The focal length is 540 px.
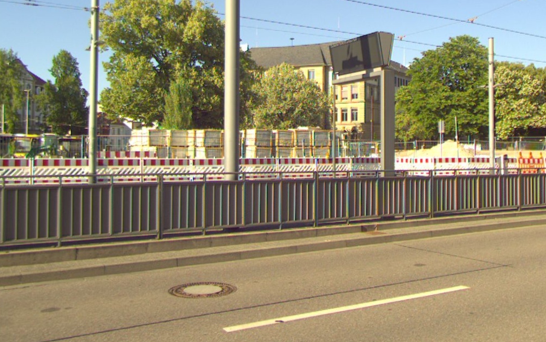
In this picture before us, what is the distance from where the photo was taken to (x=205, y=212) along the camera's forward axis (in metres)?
8.60

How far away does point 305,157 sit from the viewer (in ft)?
86.6

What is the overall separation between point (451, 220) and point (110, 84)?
57647 mm

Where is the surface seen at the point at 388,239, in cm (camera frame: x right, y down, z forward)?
(202, 114, 952)

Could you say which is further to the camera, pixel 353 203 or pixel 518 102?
pixel 518 102

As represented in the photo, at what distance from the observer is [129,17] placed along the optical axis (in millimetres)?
59842

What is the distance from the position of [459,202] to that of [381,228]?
2.57m

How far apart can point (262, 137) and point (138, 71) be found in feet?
124

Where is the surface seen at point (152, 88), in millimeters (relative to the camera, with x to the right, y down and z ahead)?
(-13400, -8832, 59319)

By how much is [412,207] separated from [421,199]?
0.99 ft

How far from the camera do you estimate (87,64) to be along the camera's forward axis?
17.6 meters

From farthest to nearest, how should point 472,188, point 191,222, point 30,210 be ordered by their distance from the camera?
point 472,188, point 191,222, point 30,210

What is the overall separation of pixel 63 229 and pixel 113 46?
182ft

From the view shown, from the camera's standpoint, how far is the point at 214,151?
26442 mm

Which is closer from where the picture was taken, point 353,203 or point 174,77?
point 353,203

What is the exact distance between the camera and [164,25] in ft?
193

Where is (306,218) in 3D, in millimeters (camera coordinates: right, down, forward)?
(586, 790, 9547)

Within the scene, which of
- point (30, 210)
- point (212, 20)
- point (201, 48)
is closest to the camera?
point (30, 210)

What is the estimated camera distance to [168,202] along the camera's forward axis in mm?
8241

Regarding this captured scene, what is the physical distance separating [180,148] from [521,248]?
21167 mm

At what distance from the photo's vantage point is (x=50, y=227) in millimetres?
7368

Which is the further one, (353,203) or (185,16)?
(185,16)

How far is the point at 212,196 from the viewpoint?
854 cm
